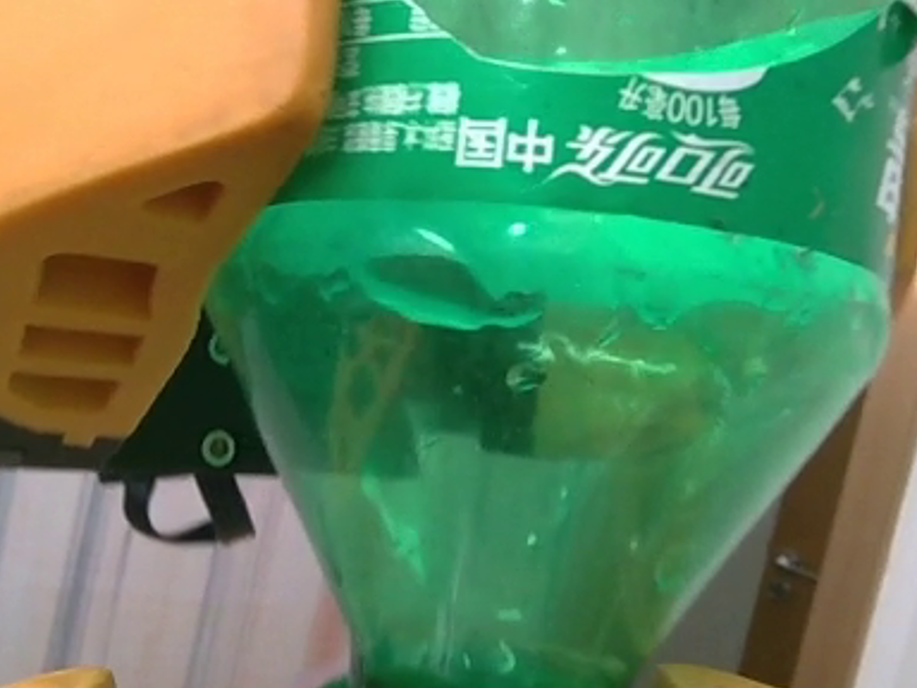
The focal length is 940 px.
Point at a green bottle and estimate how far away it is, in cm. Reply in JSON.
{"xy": [557, 304], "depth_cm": 7.1}
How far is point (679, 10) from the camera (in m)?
0.073
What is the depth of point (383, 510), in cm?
7.9
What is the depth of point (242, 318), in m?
0.084
